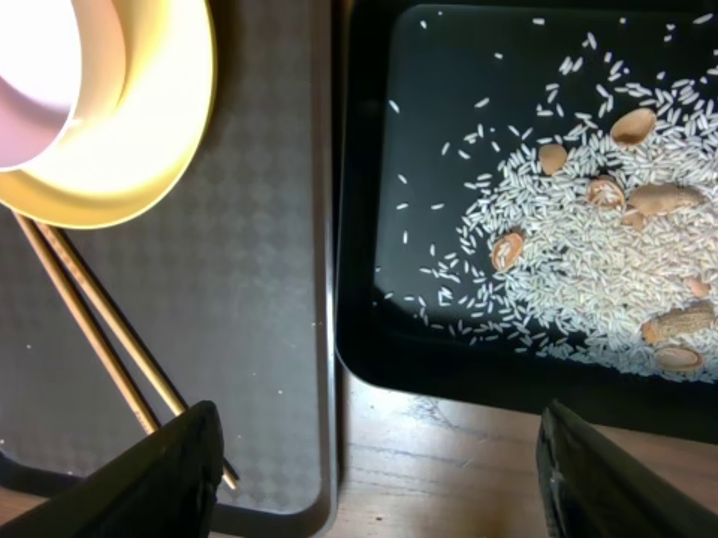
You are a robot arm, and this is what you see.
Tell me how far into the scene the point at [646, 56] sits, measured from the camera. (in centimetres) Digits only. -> 19.9
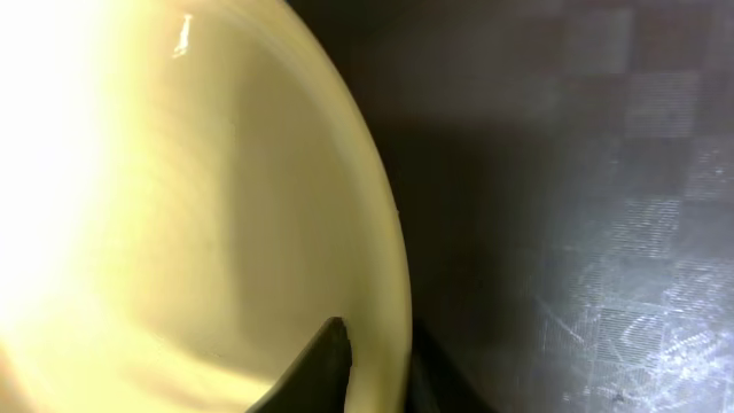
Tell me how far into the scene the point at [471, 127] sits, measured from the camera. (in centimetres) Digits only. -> 8.7
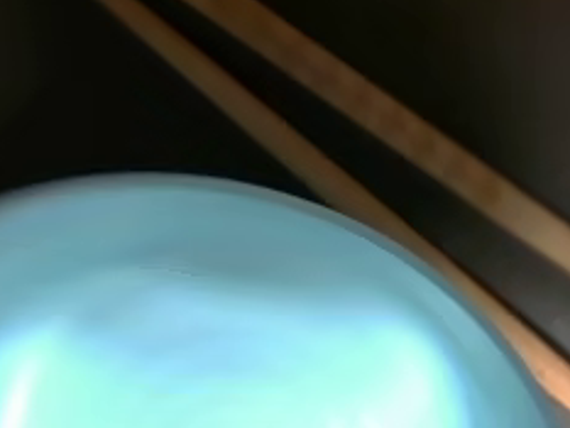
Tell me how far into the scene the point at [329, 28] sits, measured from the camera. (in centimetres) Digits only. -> 15.3
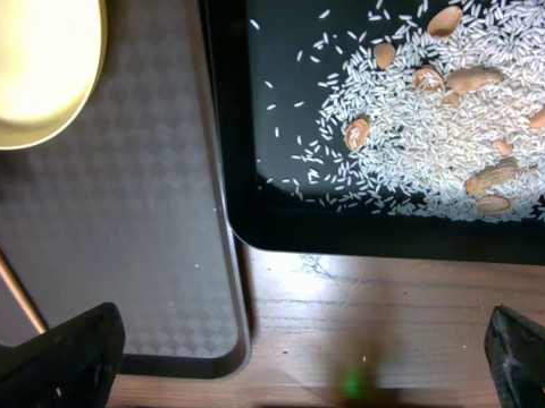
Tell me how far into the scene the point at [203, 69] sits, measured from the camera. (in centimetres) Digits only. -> 23.3
